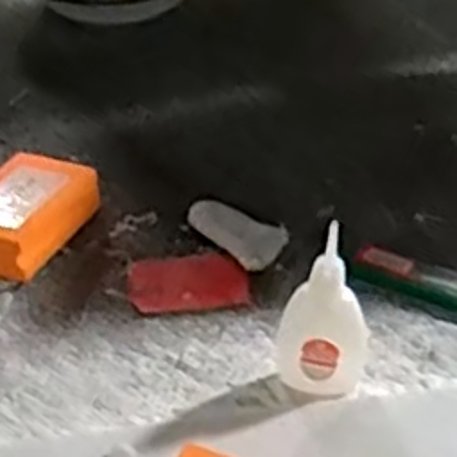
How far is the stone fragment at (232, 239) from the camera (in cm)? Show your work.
Opposite edges: (186, 215), (282, 252)
True size ≈ 6.4 cm
Size in the image = √((282 − 186)² + (252 − 215)²) = 103 px
Focal length ≈ 1010 px
Distance = focal length × true size / size in the image = 1010 × 6.4 / 103 = 62.8 cm
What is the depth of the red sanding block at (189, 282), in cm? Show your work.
Opposite edges: (127, 294), (249, 277)
True size ≈ 7.3 cm
Size in the image = √((249 − 127)² + (294 − 277)²) = 123 px
Distance = focal length × true size / size in the image = 1010 × 7.3 / 123 = 59.9 cm
